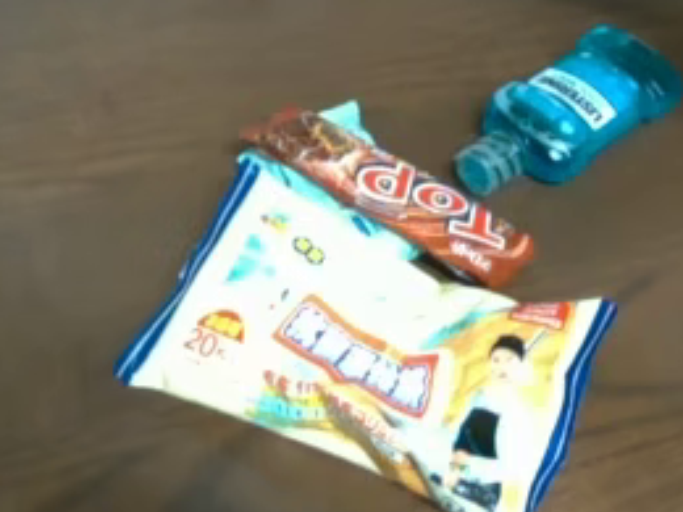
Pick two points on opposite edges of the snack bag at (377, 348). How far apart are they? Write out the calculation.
Real size ≈ 20.7 cm
Edges: (193, 256), (567, 443)
Size in the image = √((567 − 193)² + (443 − 256)²) = 418 px
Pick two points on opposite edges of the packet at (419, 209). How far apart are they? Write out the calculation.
Real size ≈ 17.0 cm
Edges: (270, 121), (521, 269)
Size in the image = √((521 − 270)² + (269 − 121)²) = 291 px
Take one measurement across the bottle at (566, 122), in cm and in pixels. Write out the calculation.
Real size ≈ 6.4 cm
Edges: (535, 77), (592, 159)
Size in the image = √((592 − 535)² + (159 − 77)²) = 100 px
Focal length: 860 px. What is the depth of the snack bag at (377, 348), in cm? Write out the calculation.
Distance = focal length × real size ÷ size in the image = 860 × 20.7 ÷ 418 = 42.6 cm
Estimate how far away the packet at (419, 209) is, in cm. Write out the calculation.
Distance = focal length × real size ÷ size in the image = 860 × 17.0 ÷ 291 = 50.2 cm
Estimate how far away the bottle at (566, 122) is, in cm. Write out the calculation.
Distance = focal length × real size ÷ size in the image = 860 × 6.4 ÷ 100 = 55.0 cm
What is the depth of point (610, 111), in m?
0.547
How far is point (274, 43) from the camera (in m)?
0.617
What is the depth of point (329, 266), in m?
0.449
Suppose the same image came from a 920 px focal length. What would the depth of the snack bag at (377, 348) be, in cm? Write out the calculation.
Distance = focal length × real size ÷ size in the image = 920 × 20.7 ÷ 418 = 45.6 cm
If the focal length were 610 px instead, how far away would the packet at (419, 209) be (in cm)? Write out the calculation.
Distance = focal length × real size ÷ size in the image = 610 × 17.0 ÷ 291 = 35.6 cm
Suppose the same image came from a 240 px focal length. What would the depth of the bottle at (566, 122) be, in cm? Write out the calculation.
Distance = focal length × real size ÷ size in the image = 240 × 6.4 ÷ 100 = 15.4 cm
